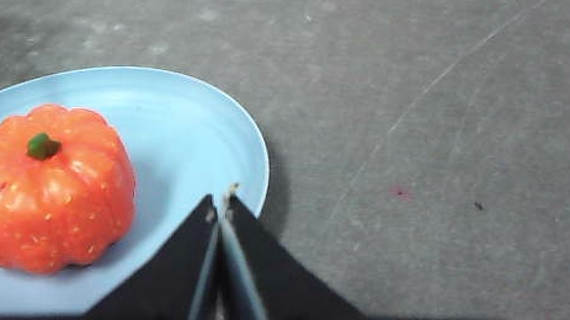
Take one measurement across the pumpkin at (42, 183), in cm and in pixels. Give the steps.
Physical size ~ 7.4 cm
Edges: (20, 116), (69, 263)
Apparent size = sqrt((69 - 20)**2 + (263 - 116)**2) = 155 px
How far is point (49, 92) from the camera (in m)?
0.356
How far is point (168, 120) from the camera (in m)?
0.342
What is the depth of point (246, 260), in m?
0.095
